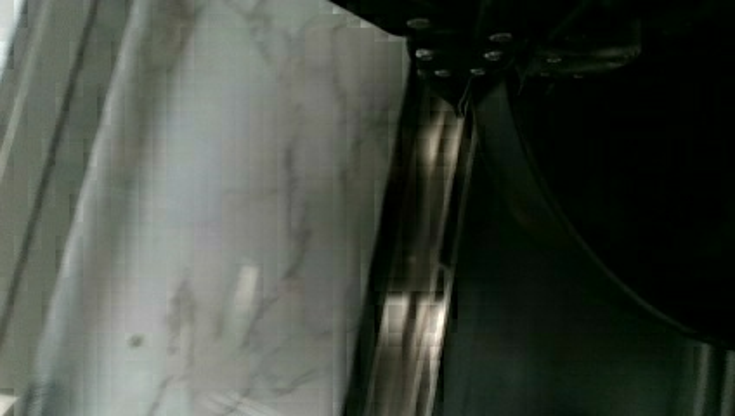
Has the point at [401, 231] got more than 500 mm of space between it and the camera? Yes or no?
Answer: No.
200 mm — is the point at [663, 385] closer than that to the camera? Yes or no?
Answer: No.
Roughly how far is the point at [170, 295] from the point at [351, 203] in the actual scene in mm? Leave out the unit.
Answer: 101
